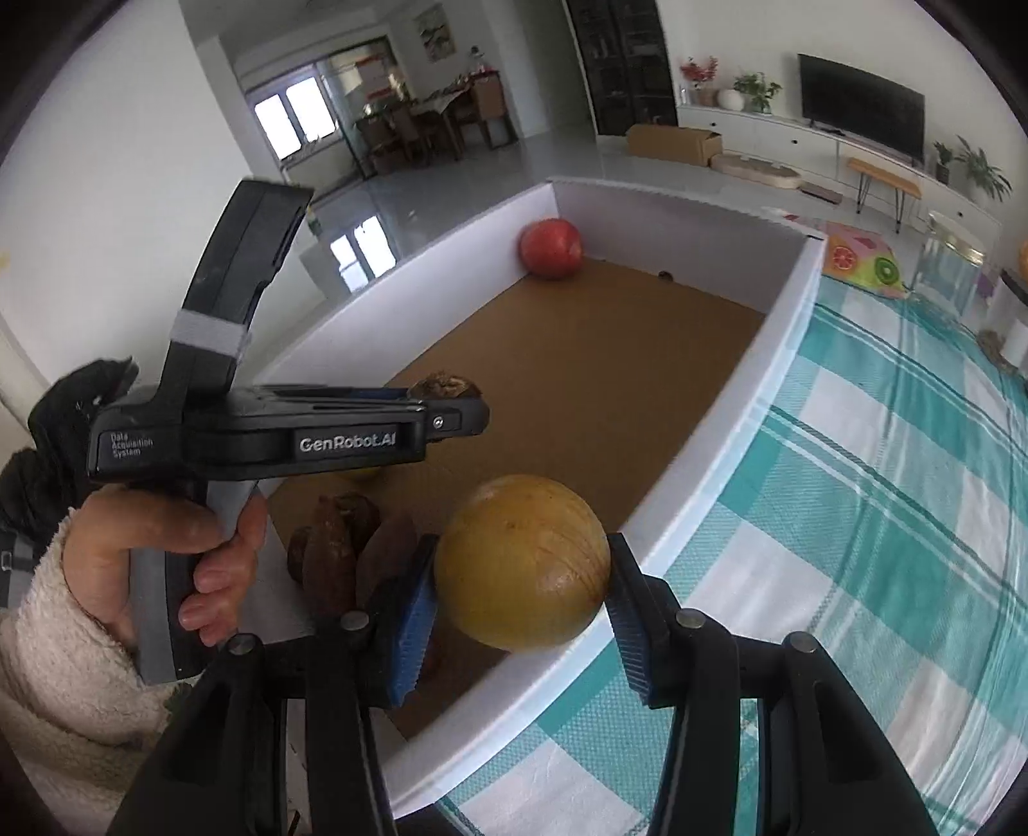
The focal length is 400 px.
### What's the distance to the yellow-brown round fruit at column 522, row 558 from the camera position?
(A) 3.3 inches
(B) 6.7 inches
A

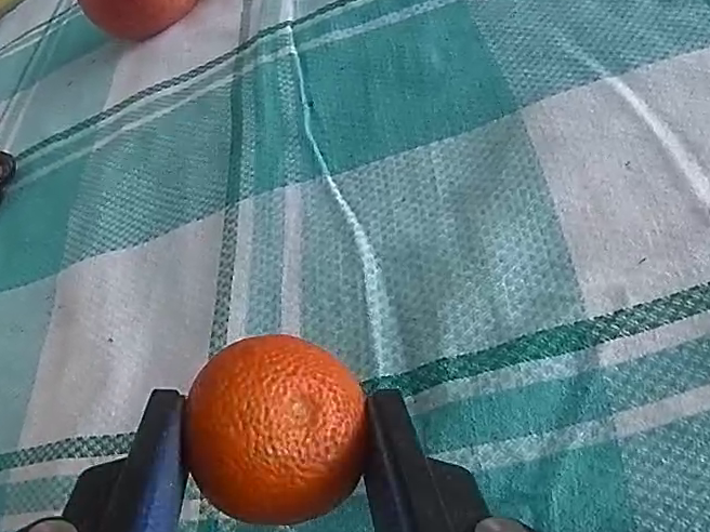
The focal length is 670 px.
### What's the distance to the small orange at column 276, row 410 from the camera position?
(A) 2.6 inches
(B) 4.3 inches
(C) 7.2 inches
B

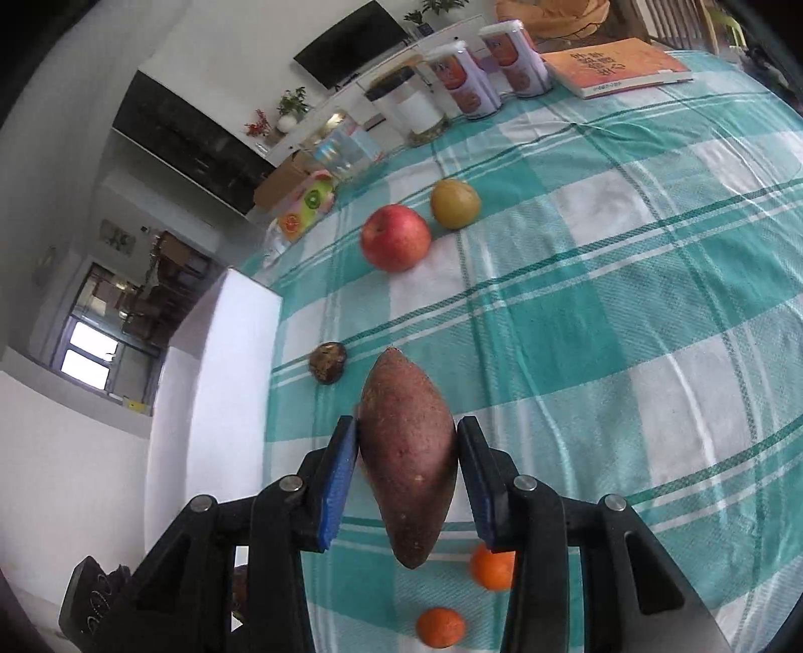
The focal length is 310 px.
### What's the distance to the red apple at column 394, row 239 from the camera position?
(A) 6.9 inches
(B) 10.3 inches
B

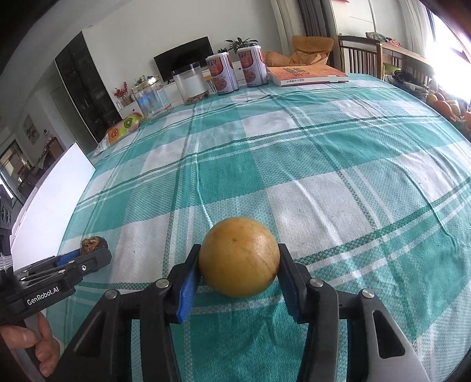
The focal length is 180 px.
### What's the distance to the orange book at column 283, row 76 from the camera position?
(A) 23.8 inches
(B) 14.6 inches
B

